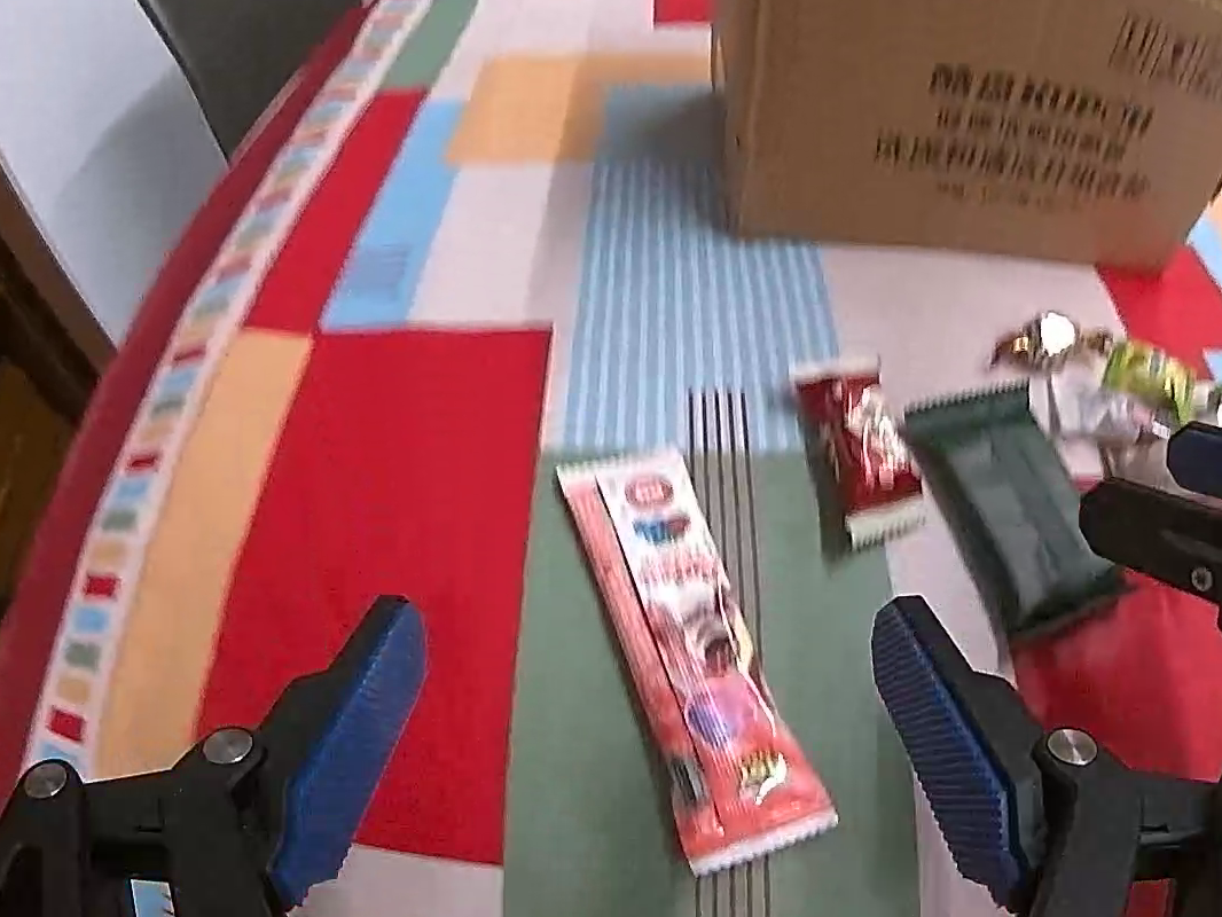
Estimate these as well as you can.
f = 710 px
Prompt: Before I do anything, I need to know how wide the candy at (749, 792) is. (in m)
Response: 0.034 metres.

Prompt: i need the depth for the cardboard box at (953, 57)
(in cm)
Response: 20.5 centimetres.

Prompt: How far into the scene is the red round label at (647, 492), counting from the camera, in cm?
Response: 20.9 centimetres.

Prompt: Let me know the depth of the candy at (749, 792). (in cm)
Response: 15.6 centimetres.

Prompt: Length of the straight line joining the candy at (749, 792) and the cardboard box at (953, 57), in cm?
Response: 23.7 centimetres.

